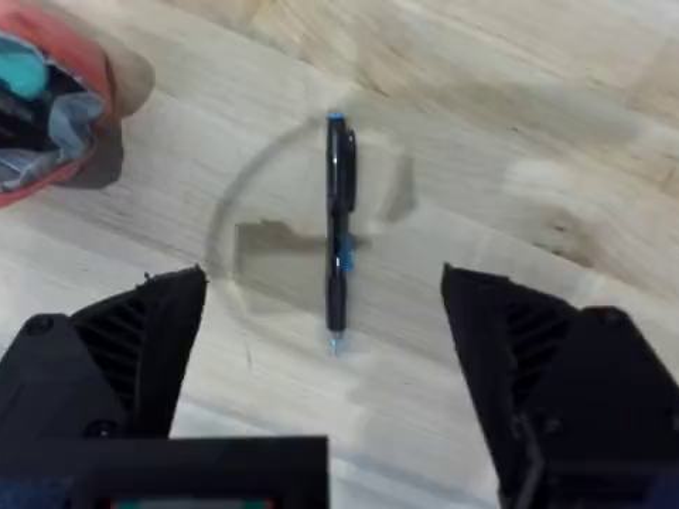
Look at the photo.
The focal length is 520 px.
point column 280, row 331 range from camera:
33 cm
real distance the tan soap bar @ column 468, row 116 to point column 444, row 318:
not found
the pen @ column 338, row 233 / point column 426, row 51 distance:
11 cm
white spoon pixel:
not found
point column 6, row 217 observed depth:
31 cm
